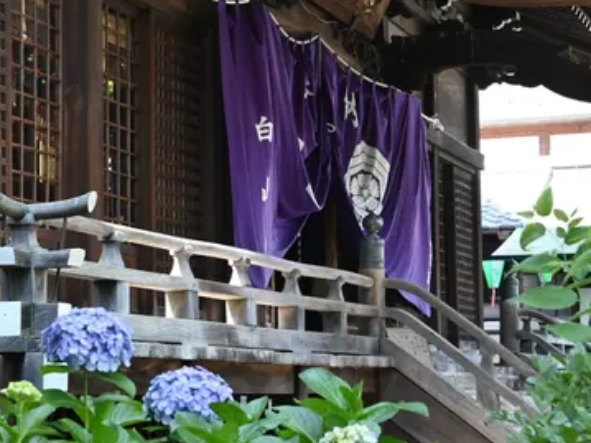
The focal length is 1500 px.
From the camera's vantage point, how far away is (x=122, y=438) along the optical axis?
2.89m

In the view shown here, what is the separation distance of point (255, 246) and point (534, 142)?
973 inches

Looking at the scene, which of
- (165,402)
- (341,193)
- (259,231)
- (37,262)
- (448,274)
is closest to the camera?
(165,402)

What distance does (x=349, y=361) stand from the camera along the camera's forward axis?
11.1m

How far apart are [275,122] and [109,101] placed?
214 cm

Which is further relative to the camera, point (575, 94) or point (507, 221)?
point (507, 221)

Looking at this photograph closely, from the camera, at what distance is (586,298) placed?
3.62 m

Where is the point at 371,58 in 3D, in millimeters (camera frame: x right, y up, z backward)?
(810, 1743, -16061)

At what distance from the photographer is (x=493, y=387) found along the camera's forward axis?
12.1 meters

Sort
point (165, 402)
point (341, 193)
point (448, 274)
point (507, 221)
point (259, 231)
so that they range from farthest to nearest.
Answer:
1. point (507, 221)
2. point (448, 274)
3. point (341, 193)
4. point (259, 231)
5. point (165, 402)

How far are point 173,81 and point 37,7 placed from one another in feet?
6.82

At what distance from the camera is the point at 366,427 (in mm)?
2745

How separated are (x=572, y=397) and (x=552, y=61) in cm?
1396

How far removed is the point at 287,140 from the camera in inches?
511

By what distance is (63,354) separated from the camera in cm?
296

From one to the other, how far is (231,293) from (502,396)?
10.9 feet

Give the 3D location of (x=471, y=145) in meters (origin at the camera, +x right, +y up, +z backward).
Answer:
(2.32, 1.00, -19.83)

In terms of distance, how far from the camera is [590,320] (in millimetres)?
3514

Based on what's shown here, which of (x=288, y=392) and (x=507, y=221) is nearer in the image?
(x=288, y=392)

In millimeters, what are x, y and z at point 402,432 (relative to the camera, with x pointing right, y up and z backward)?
(828, -1632, -11642)

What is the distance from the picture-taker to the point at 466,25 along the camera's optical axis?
18.2 m

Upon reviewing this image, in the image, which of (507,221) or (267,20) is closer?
(267,20)

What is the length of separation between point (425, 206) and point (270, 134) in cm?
441
